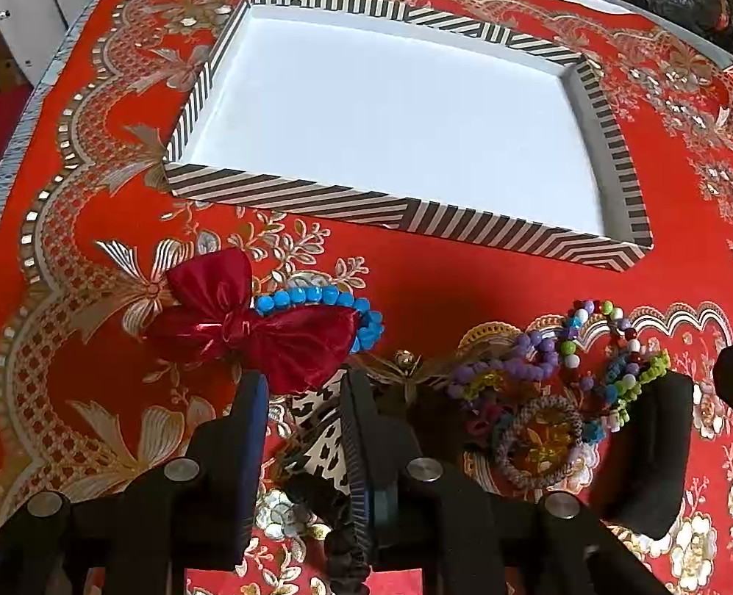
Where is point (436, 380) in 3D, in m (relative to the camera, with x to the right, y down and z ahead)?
(0.036, 0.043, 0.229)

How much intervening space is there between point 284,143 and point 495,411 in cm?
22.0

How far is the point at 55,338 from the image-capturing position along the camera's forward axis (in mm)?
217

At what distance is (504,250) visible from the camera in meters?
0.292

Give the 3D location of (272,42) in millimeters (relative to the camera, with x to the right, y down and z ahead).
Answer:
(-77, -223, 345)

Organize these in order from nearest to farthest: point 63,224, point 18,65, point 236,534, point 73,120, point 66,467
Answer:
1. point 236,534
2. point 66,467
3. point 63,224
4. point 73,120
5. point 18,65

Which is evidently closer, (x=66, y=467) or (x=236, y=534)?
(x=236, y=534)

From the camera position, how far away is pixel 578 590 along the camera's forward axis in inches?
2.08

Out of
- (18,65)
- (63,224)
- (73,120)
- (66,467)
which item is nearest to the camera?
(66,467)

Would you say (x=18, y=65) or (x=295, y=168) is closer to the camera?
(x=295, y=168)

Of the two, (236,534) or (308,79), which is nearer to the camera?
(236,534)

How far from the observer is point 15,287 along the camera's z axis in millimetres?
223

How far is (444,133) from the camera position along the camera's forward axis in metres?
0.326

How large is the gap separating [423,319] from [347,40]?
0.264 meters

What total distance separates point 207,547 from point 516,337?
234 millimetres

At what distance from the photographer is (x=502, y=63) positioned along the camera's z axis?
1.244 ft

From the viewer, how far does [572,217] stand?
0.314 meters

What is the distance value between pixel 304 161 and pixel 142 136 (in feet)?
0.403

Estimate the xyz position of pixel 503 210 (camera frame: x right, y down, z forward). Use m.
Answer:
(0.098, -0.060, 0.304)

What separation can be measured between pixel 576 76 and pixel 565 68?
0.016m

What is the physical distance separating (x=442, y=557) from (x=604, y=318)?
0.273m

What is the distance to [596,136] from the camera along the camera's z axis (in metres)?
0.345

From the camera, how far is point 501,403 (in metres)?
0.231
